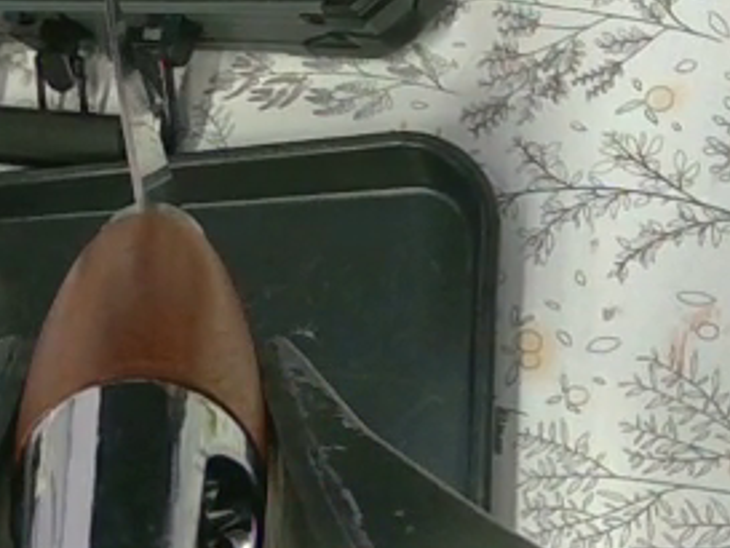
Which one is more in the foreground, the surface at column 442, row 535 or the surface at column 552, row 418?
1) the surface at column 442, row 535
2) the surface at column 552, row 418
1
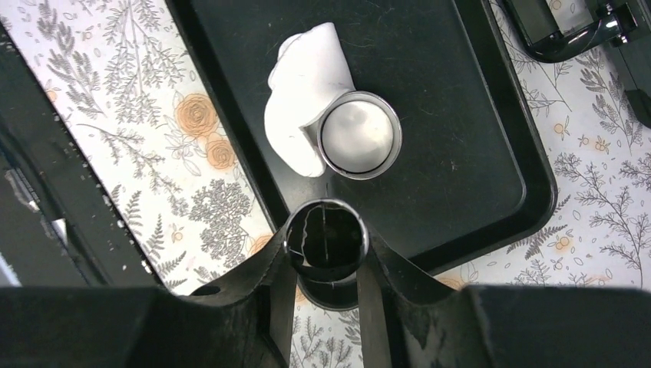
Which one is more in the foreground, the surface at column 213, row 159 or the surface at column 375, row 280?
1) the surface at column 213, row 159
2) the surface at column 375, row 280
2
